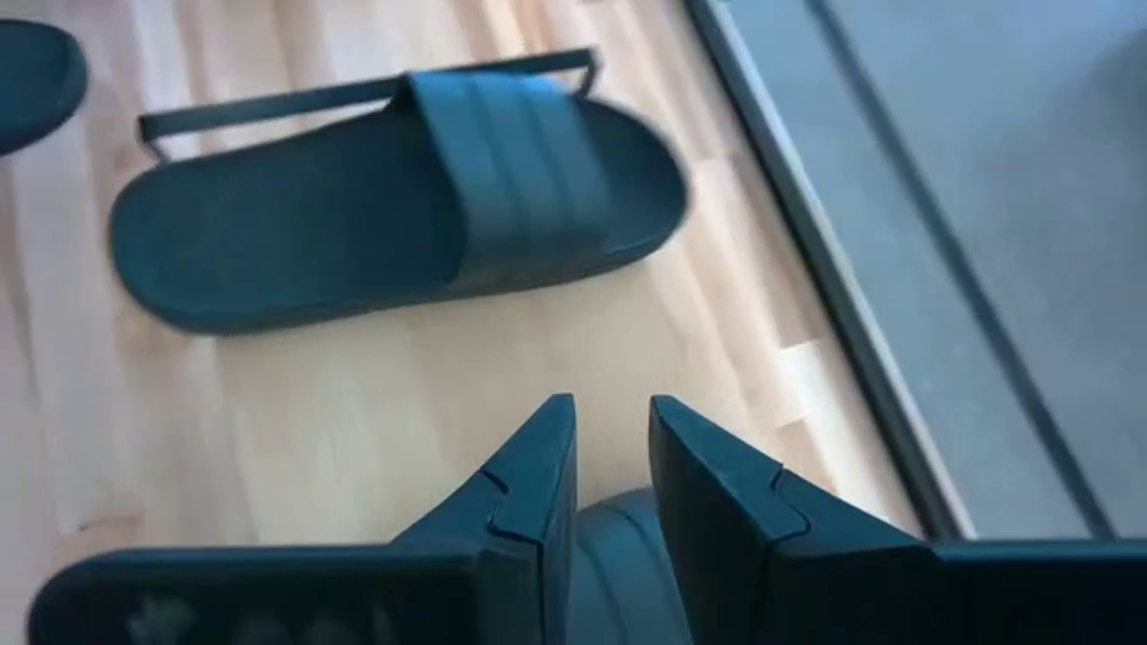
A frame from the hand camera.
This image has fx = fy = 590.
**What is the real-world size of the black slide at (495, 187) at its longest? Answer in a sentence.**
From one end to the other, the black slide at (495, 187) is roughly 0.234 m.

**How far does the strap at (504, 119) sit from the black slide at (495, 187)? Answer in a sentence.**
A string stretched from the black slide at (495, 187) to the strap at (504, 119) would measure 0.033 m.

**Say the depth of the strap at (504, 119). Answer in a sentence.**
The distance from the camera to the strap at (504, 119) is 0.236 m.

